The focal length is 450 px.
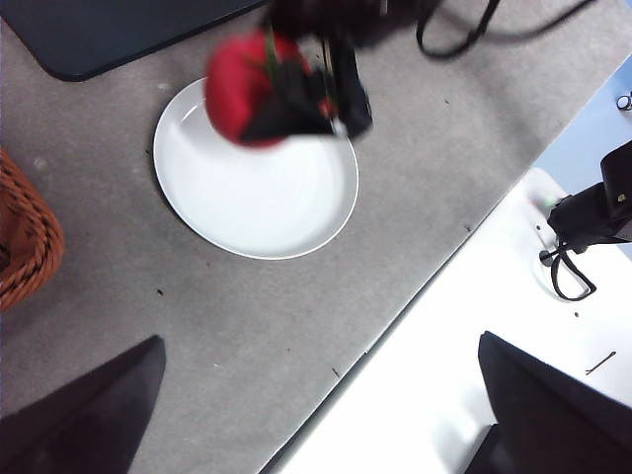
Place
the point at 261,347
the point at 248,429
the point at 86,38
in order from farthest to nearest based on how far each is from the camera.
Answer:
the point at 86,38 → the point at 261,347 → the point at 248,429

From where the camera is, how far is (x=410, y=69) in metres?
0.538

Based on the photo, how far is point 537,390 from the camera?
9.2cm

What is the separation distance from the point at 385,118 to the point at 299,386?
0.300 m

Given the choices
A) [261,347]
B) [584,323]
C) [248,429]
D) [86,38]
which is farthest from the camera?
[584,323]

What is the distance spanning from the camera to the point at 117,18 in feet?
1.342

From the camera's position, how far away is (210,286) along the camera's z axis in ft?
1.207

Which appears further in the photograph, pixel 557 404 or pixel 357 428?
pixel 357 428

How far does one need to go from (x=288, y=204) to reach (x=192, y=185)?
8.7cm

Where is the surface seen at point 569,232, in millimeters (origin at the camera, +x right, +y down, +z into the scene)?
(280, -6, 514)

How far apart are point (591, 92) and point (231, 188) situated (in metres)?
0.568

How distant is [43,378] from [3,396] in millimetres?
25

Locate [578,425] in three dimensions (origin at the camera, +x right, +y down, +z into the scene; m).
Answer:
(0.045, 0.034, 0.080)

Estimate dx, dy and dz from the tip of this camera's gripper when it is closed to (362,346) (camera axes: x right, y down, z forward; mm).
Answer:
(34, 67, 277)

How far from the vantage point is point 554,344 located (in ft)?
1.572

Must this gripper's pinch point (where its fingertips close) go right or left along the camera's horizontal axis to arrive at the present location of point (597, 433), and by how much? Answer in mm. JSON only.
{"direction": "right", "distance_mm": 45}

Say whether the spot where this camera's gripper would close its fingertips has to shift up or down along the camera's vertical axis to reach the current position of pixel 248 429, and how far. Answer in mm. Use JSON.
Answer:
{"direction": "down", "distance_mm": 117}

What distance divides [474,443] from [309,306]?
0.196m

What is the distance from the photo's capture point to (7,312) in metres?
0.311

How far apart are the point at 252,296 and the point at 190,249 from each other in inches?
2.55

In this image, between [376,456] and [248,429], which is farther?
[376,456]

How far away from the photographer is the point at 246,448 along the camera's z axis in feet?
1.113

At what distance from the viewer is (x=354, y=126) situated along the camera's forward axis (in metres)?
0.303

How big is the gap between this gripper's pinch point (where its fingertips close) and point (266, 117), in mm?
205

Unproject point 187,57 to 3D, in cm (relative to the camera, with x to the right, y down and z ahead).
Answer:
(-13.0, -17.1, 42.9)

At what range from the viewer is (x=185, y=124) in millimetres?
400

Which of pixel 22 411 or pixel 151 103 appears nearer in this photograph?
pixel 22 411
